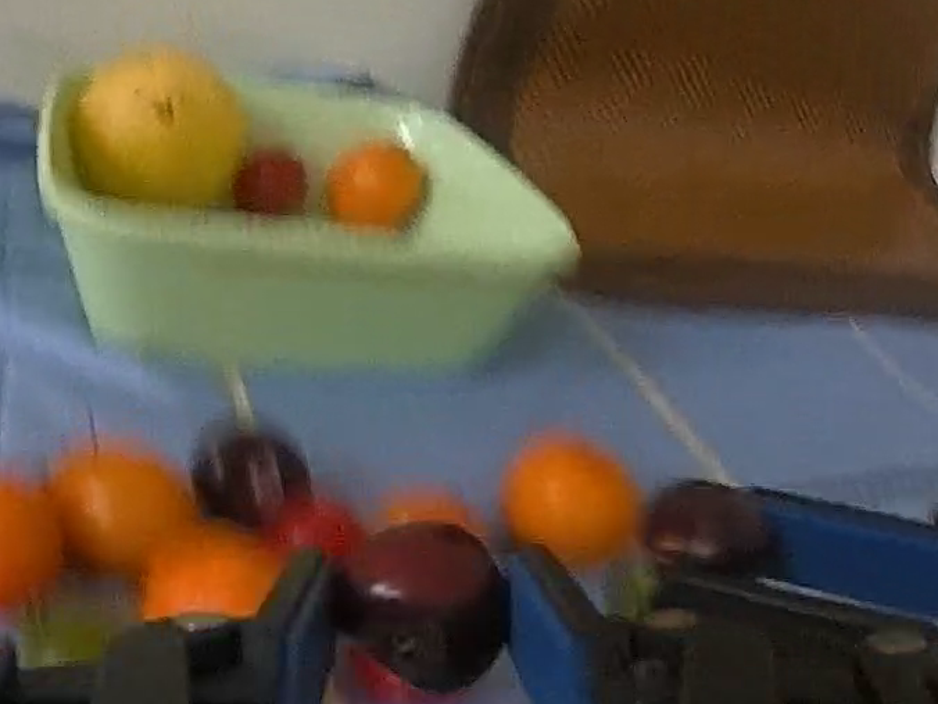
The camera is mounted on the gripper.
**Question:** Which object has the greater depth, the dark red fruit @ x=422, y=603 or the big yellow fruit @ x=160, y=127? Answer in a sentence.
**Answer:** Out of the dark red fruit @ x=422, y=603 and the big yellow fruit @ x=160, y=127, the one further from the camera is the big yellow fruit.

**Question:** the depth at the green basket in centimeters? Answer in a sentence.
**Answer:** The camera sees the green basket at a depth of 29.1 cm.

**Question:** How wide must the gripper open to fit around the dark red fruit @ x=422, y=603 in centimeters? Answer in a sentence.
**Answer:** The true width of the dark red fruit @ x=422, y=603 is 2.4 cm.

